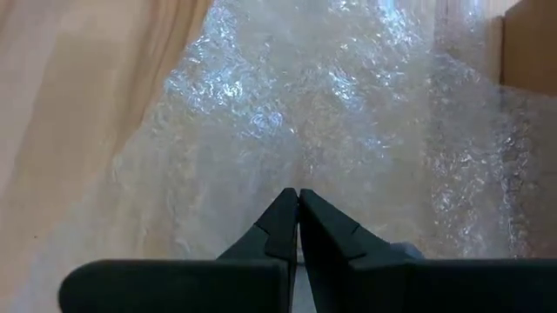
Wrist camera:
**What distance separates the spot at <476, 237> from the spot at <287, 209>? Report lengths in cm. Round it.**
Approximately 16 centimeters

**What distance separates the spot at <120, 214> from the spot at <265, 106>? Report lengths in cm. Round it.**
Approximately 11 centimeters

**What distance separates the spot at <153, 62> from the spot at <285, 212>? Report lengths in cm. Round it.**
Approximately 15 centimeters

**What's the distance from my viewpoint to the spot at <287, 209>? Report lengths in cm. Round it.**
Approximately 8 centimeters

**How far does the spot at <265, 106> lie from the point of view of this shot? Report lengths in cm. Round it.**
Approximately 18 centimeters

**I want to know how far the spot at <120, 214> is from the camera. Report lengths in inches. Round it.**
Approximately 6 inches

